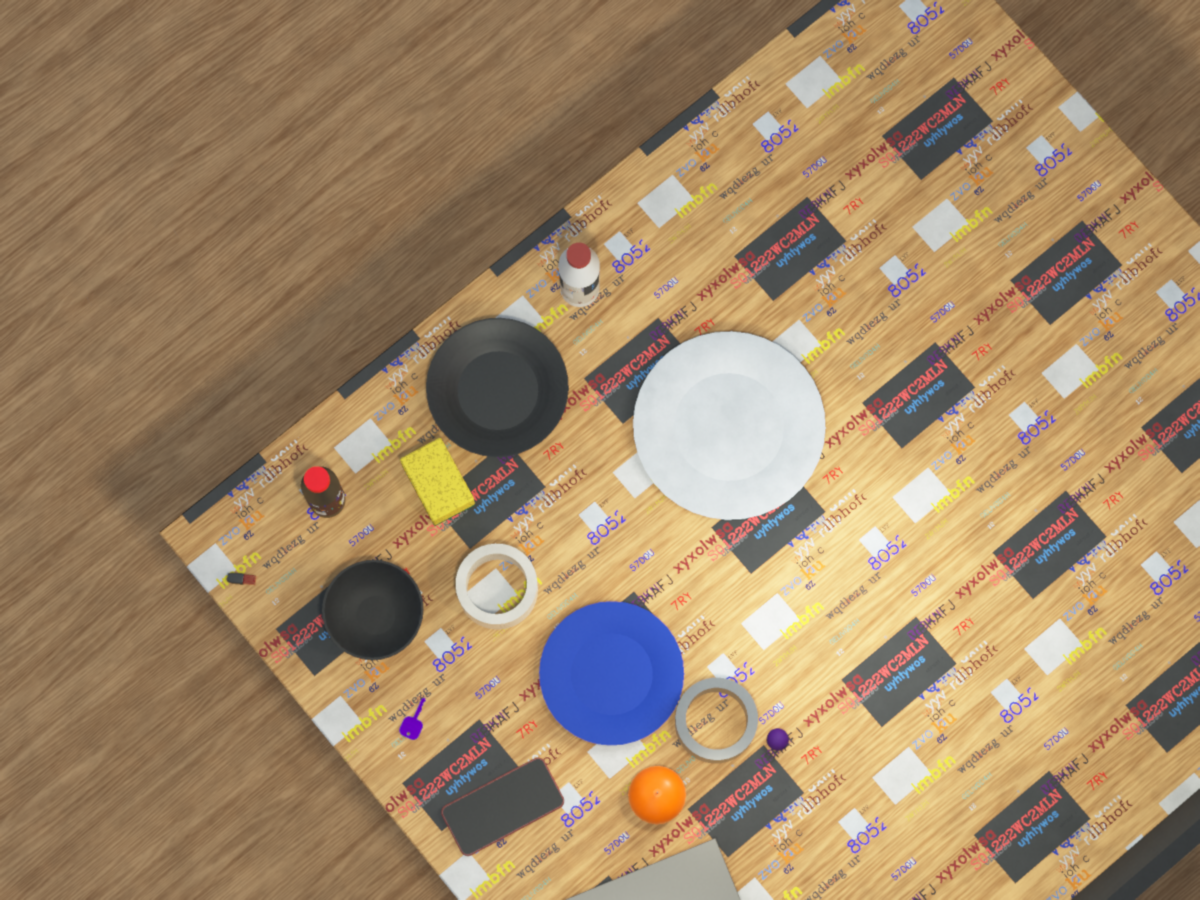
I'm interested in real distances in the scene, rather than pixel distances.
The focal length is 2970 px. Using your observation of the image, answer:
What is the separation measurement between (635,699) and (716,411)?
14.91 inches

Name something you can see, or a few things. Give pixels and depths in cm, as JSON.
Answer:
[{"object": "phone", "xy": [502, 806], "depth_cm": 364.8}, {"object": "plate", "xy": [497, 387], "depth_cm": 375.6}]

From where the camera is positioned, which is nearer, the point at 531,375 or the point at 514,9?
the point at 531,375

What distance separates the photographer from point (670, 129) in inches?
150.66

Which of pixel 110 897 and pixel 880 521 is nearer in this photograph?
pixel 880 521

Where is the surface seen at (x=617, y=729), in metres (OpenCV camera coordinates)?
(0.022, 0.344, 3.663)

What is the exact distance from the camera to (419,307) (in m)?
4.511

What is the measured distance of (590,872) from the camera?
3640 millimetres

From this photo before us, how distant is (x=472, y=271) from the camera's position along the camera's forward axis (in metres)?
4.522

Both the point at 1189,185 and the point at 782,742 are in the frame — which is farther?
the point at 1189,185

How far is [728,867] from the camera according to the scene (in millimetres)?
3641

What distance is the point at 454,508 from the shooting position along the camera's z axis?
3.689 m

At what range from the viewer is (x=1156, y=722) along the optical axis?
3.676m

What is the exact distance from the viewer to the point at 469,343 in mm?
3758

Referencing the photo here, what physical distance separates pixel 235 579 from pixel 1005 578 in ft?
3.149

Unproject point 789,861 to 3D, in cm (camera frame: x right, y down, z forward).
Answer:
(23.2, 50.4, 364.2)

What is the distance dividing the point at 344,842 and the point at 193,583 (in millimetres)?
448

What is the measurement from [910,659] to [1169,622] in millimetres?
327
